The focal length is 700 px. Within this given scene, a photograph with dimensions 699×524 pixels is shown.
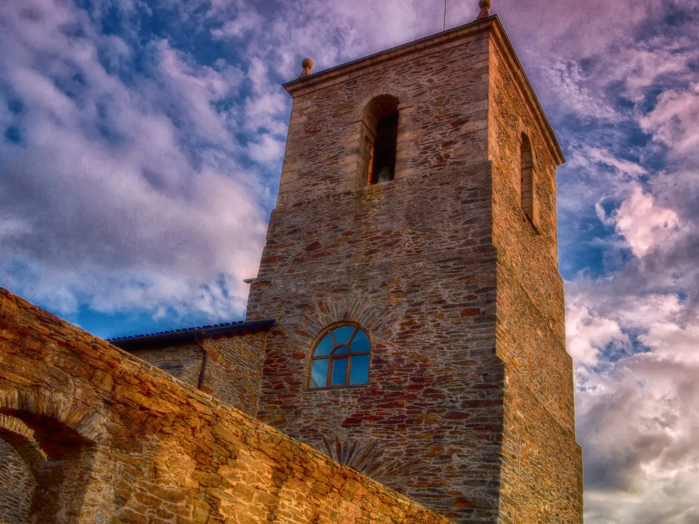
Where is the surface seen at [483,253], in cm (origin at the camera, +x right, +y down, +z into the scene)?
(233, -14, 1235)

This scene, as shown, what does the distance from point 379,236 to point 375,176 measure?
2.79 metres

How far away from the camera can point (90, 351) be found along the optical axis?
5351 millimetres

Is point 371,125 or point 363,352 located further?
point 371,125

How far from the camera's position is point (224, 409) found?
6.22 meters

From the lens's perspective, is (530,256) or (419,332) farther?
(530,256)

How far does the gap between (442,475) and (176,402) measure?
5929mm

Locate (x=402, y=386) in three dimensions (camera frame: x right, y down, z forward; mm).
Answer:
(887, 2070, 11616)

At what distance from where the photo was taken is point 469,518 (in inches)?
398

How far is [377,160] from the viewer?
53.6ft

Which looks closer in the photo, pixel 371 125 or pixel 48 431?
pixel 48 431

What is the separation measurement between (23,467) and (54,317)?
7633 mm

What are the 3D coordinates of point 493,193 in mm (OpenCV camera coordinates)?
(2641, -1249, 13066)

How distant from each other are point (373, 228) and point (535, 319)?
359cm

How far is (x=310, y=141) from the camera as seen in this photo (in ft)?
52.1

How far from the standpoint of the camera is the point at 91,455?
5129 millimetres

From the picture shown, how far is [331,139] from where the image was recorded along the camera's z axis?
15631 millimetres

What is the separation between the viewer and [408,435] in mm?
11144

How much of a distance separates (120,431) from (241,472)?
1302mm

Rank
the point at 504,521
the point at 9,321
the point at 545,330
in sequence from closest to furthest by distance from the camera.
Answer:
the point at 9,321
the point at 504,521
the point at 545,330

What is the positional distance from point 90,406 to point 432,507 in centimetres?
661

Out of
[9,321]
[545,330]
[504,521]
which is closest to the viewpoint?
[9,321]

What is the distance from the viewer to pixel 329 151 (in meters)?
15.4
